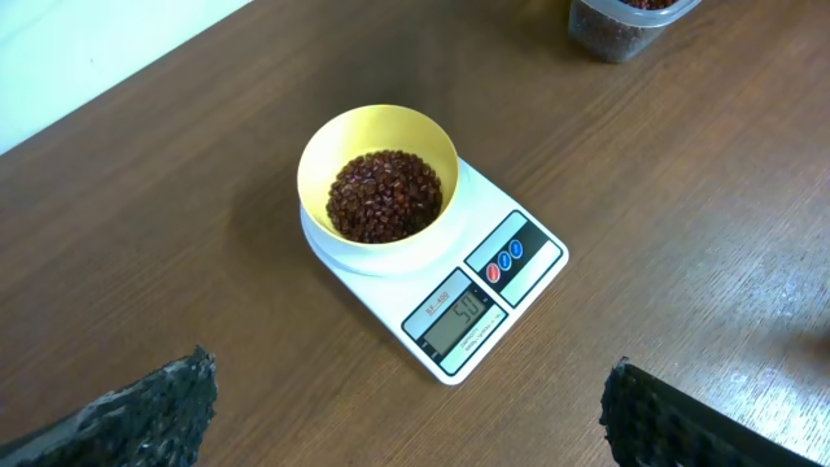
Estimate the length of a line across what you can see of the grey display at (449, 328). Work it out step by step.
True span ≈ 5.2 cm
Edge pixels: (432, 347), (477, 298)
Span in pixels = √((477 - 432)² + (347 - 298)²) = 67 px
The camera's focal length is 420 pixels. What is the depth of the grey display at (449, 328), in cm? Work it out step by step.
Depth = focal length × true span / span in pixels = 420 × 5.2 / 67 = 32.6 cm
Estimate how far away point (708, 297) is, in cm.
35.0
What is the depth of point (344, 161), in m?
0.356
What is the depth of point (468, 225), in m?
0.357
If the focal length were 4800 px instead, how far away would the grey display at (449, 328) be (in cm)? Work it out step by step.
Depth = focal length × true span / span in pixels = 4800 × 5.2 / 67 = 372.5 cm
